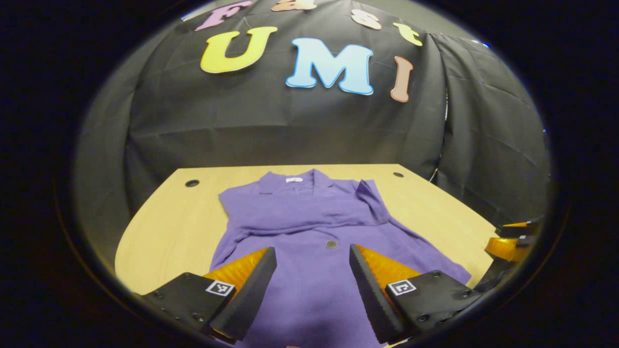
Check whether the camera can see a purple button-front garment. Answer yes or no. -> yes
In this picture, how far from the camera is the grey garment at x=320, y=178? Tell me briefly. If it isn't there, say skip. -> skip
